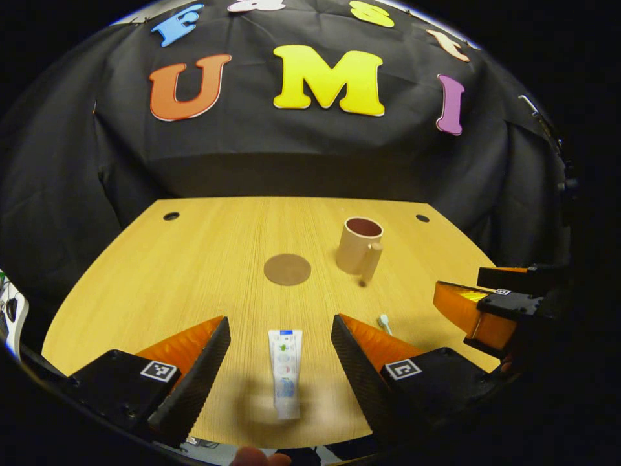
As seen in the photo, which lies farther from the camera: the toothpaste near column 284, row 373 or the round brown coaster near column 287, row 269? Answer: Looks like the round brown coaster.
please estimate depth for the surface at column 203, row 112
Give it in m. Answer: 0.475 metres from the camera.
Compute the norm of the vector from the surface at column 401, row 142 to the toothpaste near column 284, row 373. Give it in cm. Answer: Roughly 77.5 centimetres in a straight line.
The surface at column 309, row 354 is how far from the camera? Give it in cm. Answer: Looks like 23.6 centimetres.
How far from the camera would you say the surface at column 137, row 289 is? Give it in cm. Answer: The depth is 26.7 centimetres.
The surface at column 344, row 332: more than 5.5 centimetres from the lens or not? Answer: Yes.
